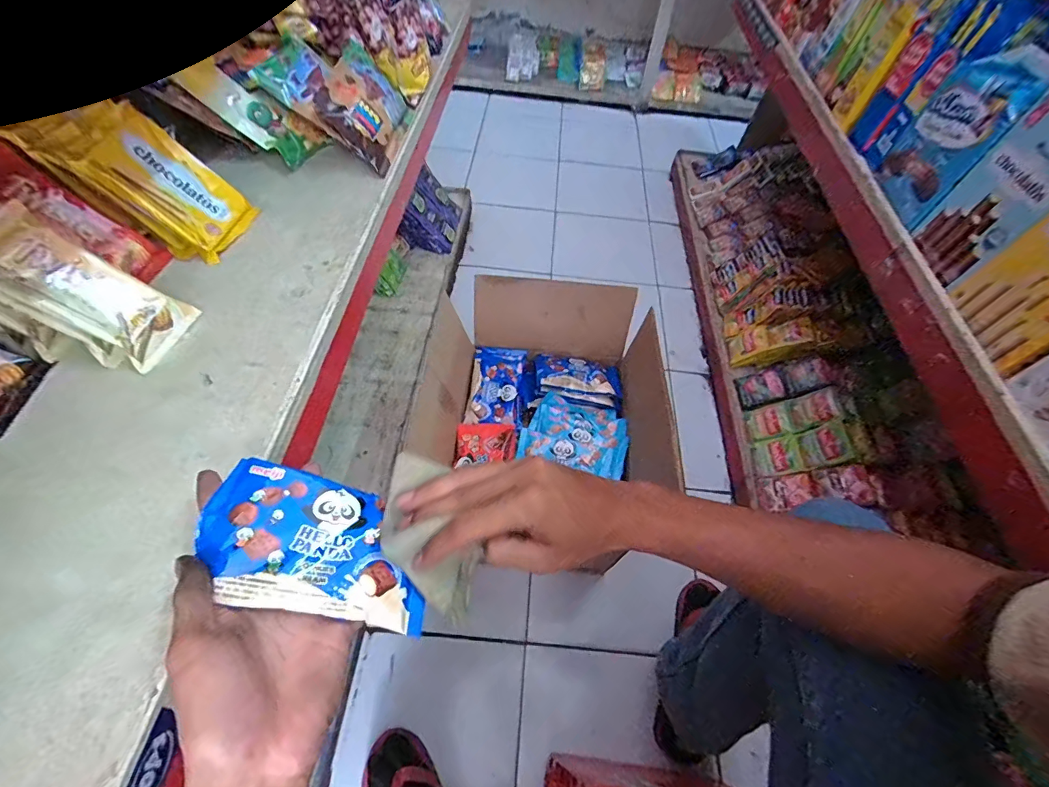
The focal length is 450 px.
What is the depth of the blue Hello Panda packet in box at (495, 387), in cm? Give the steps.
Endpoints: (501, 348), (491, 423)
Real size ≈ 13.1 cm
Size in pixels = √((501 - 491)² + (423 - 348)²) = 76 px
Distance from the camera = focal length · real size / size in pixels = 450 · 13.1 / 76 = 77.6 cm
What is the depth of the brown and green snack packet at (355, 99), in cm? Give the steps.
Endpoints: (326, 68), (402, 134)
Real size ≈ 13.6 cm
Size in pixels = √((402 - 326)² + (134 - 68)²) = 101 px
Distance from the camera = focal length · real size / size in pixels = 450 · 13.6 / 101 = 60.6 cm
